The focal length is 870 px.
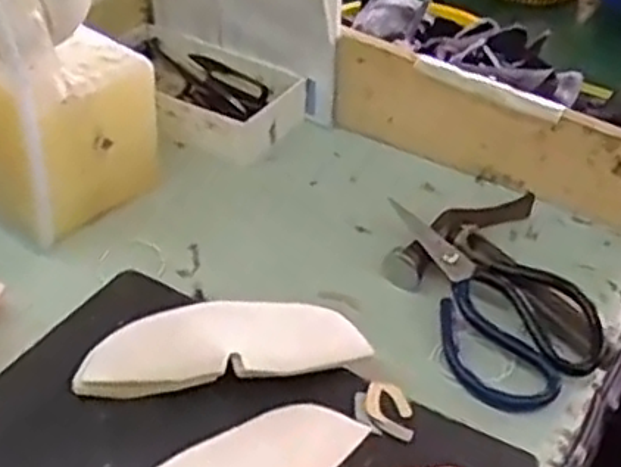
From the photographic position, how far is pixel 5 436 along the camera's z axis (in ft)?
1.633

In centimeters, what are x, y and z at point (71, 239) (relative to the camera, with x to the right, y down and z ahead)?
(-17.7, 0.4, 66.3)

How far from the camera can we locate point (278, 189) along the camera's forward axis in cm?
72.7

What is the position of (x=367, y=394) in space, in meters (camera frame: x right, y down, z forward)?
(0.034, 0.095, 0.520)

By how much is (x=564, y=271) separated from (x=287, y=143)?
266 mm

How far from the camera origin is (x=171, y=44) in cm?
85.6

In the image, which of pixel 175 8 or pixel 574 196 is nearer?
pixel 574 196

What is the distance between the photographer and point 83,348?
54.7 centimetres

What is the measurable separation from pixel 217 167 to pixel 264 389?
0.892 feet

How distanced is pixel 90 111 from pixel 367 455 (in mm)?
316

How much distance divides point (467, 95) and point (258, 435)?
1.126 ft

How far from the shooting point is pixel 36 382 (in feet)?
1.731

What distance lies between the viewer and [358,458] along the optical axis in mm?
493

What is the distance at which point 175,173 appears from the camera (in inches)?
28.78

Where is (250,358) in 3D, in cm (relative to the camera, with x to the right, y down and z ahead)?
(-3.5, 7.3, 52.3)

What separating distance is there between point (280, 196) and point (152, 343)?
0.231 meters

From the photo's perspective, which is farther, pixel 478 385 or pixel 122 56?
pixel 122 56

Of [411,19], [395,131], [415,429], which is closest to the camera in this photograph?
[415,429]

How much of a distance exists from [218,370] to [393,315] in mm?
155

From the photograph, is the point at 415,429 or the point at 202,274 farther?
the point at 202,274

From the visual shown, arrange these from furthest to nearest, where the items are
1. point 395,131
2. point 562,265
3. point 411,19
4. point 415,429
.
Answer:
point 411,19
point 395,131
point 562,265
point 415,429

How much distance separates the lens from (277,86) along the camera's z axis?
806 millimetres

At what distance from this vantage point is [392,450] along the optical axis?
0.497 meters
